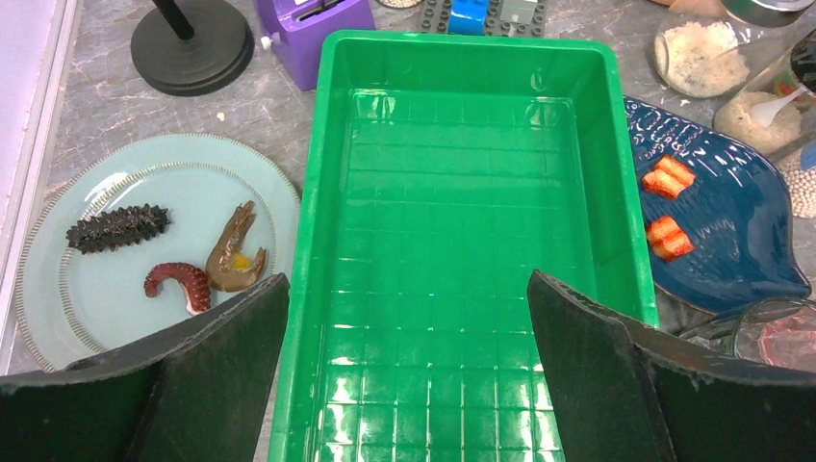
Q1. Which way, left or right, should the black stand at (x=191, y=45) be dragged across the image to reach the green tray at (x=471, y=188)?
A1. right

Q2. With the pale plate at (x=191, y=173) as the fixed target, is the black stand at (x=191, y=45) moved down or up in the image?
A2. down

Q3. Across the image, toward the pale plate at (x=191, y=173), which way does the green tray at (x=471, y=188) need to go? Left or right?
A3. left

